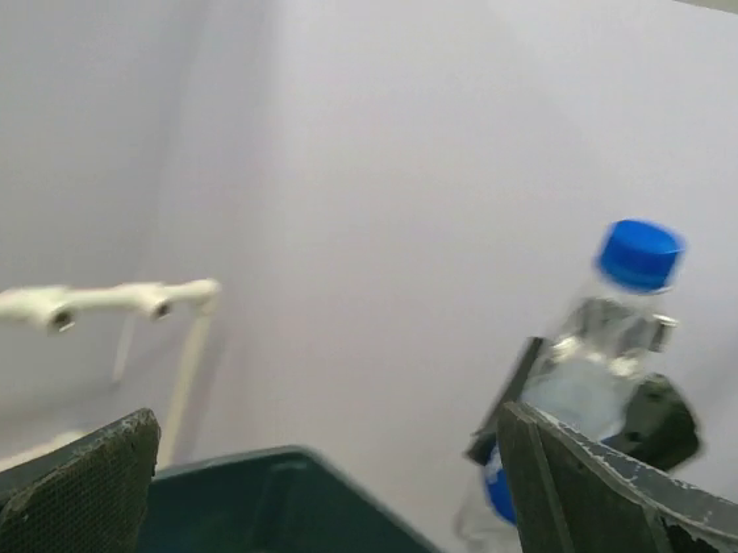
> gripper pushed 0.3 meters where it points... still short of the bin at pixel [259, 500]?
no
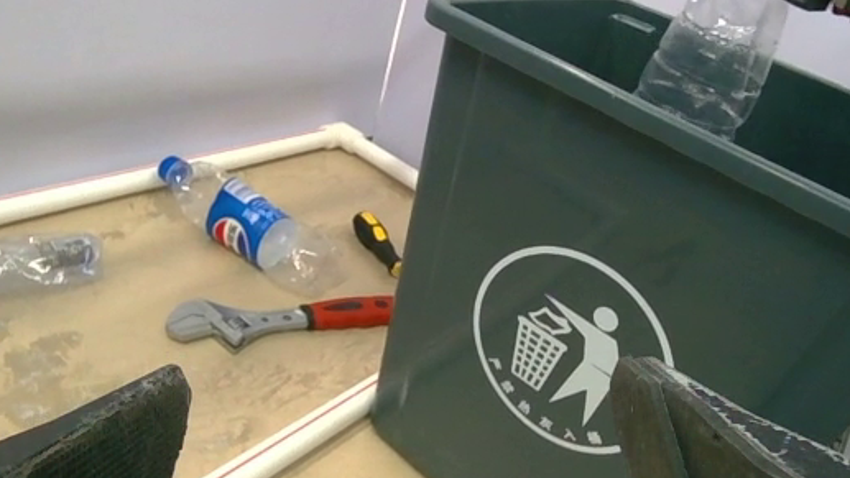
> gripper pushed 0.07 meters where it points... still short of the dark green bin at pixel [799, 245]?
yes
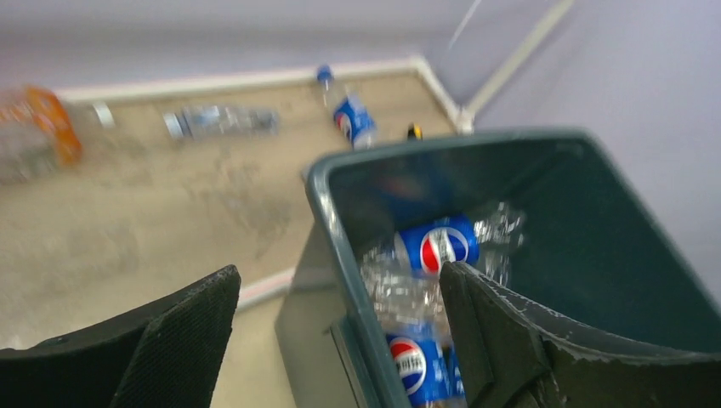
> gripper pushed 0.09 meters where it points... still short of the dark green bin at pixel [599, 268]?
yes
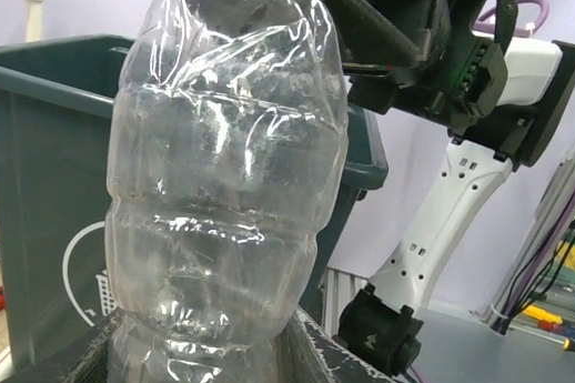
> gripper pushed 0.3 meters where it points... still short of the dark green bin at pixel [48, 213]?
no
